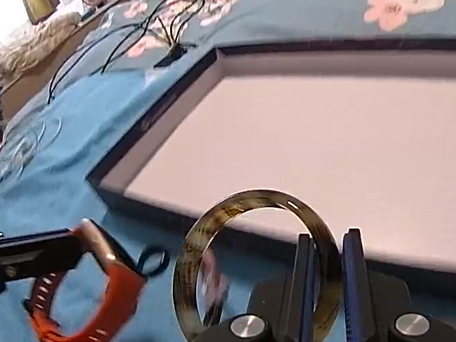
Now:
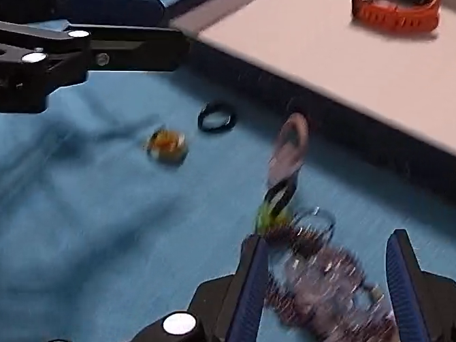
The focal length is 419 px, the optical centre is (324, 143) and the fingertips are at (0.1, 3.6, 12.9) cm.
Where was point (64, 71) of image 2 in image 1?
out of view
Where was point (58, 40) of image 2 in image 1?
out of view
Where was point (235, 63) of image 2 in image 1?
[160, 211]
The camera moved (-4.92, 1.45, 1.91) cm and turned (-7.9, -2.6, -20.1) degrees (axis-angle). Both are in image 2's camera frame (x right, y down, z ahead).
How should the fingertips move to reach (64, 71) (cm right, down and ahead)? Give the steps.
In image 1: out of view, so can't triangulate
Estimated depth ~ 12.3 cm
Right of the camera ~ -9.0 cm
Down from the camera ~ -2.5 cm
From the fingertips = (right, down, depth) - fingertips = (-9.0, -2.5, 12.3) - (0.1, 3.6, 12.9) = (-9.1, -6.1, -0.6) cm
Would closing now pinch that exact spot? no
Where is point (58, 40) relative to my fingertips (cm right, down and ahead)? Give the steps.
In image 1: out of view, so can't triangulate
Estimated depth ~ 12.4 cm
Right of the camera ~ -9.5 cm
Down from the camera ~ -3.7 cm
From the fingertips = (right, down, depth) - fingertips = (-9.5, -3.7, 12.4) - (0.1, 3.6, 12.9) = (-9.6, -7.3, -0.5) cm
Would closing now pinch that exact spot? no
